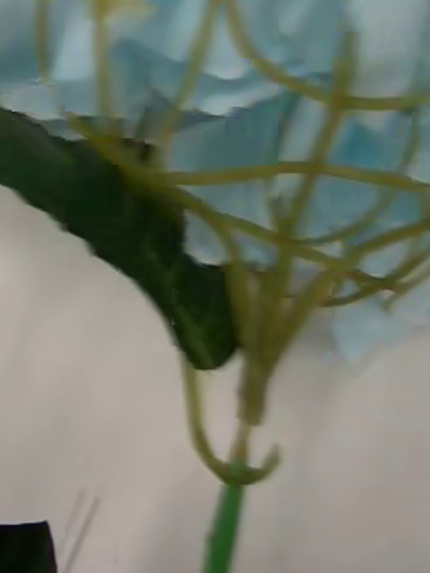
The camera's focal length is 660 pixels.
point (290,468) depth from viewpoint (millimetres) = 186
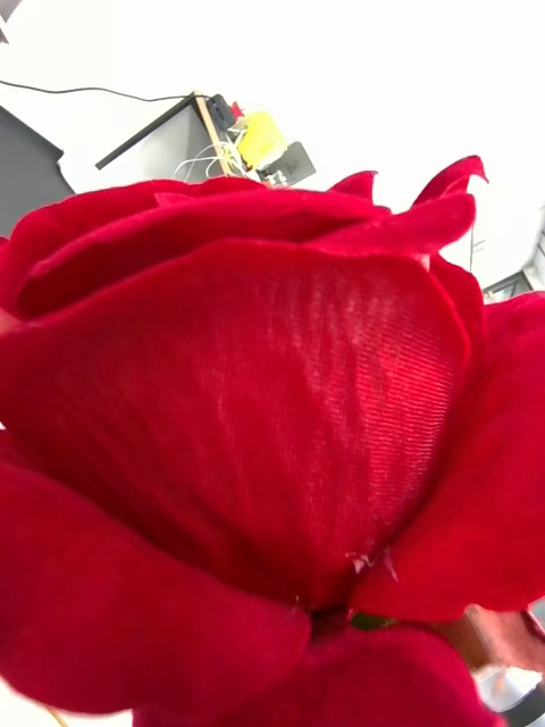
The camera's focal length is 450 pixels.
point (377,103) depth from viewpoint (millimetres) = 2335
